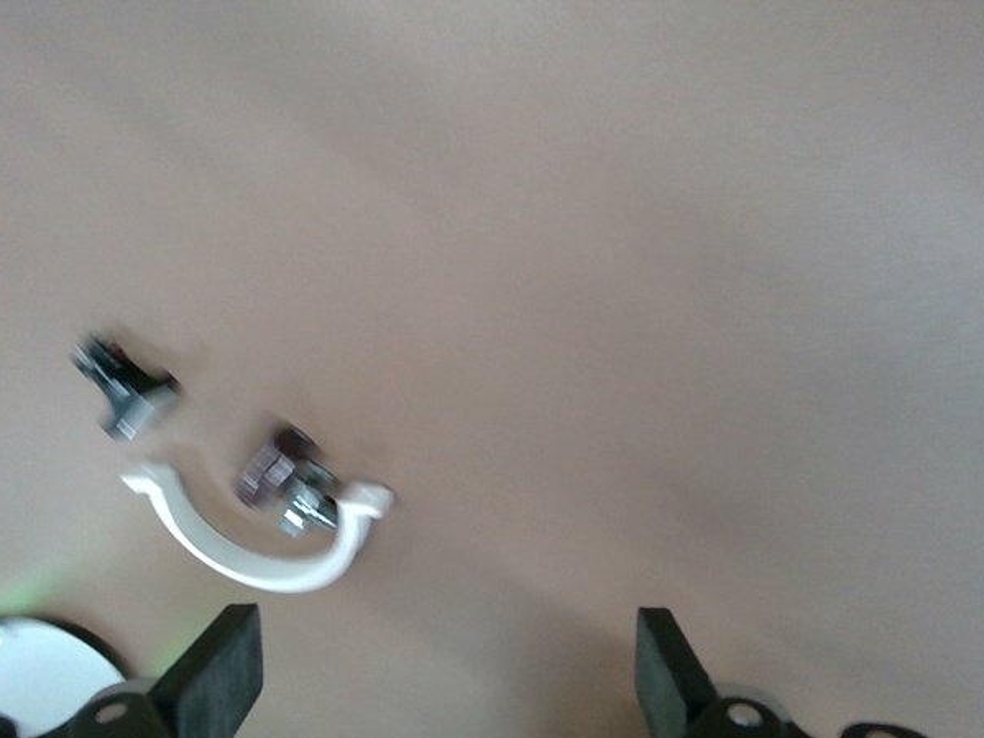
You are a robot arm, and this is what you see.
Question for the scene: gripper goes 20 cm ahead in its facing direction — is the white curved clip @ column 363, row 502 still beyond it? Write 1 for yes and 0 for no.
1
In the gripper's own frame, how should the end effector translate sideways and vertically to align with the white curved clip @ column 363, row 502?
left by 0.08 m, then down by 0.03 m
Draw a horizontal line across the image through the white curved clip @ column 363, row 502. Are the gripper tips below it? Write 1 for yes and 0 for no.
1
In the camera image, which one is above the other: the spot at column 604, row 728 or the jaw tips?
the jaw tips
